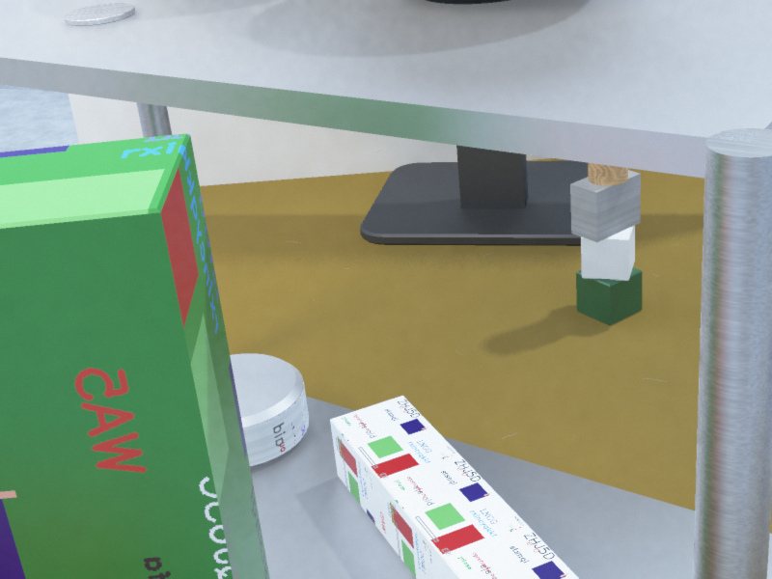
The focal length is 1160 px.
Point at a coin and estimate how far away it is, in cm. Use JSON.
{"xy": [99, 14], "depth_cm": 40.4}
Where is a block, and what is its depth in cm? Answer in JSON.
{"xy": [610, 297], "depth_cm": 79.6}
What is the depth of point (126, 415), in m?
0.271
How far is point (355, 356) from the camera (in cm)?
80.3
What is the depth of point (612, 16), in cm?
34.2
